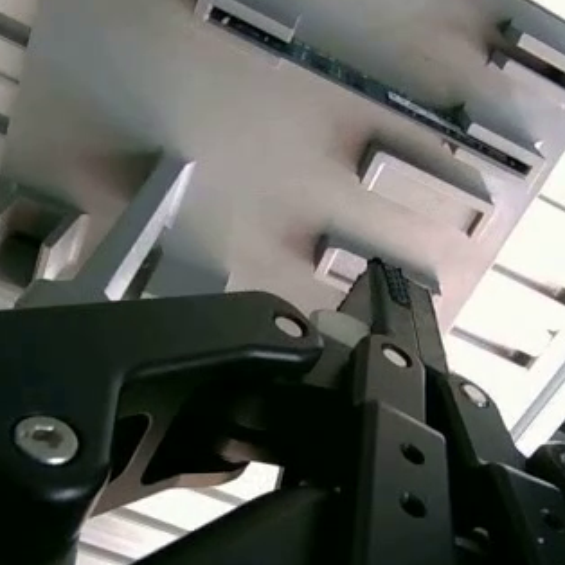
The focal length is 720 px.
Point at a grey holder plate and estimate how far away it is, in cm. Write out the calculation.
Pixel: (360, 96)
Opposite edges: (35, 31), (546, 172)
Apparent span = √((546 − 35)² + (172 − 31)²) = 530 px
True span ≈ 21.2 cm
Depth = focal length × true span / apparent span = 720 × 21.2 / 530 = 28.8 cm
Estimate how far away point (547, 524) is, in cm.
9.7
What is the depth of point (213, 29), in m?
0.260
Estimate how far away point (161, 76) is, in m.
0.290
